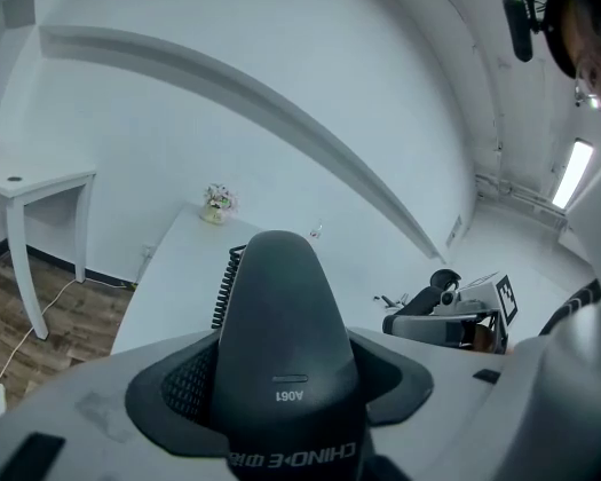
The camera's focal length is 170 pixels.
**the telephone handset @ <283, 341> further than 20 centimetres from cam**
No.

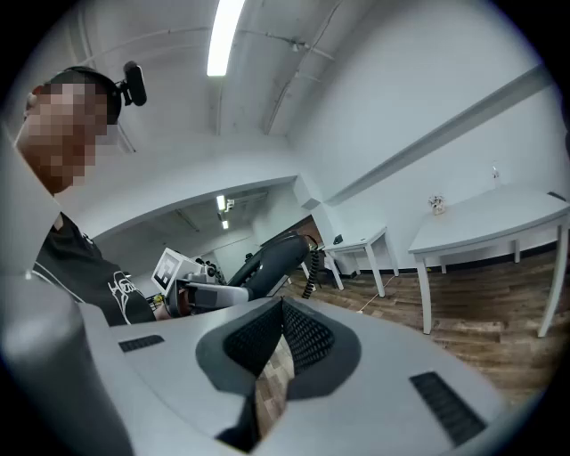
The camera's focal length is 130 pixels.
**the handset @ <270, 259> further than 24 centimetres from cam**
No.

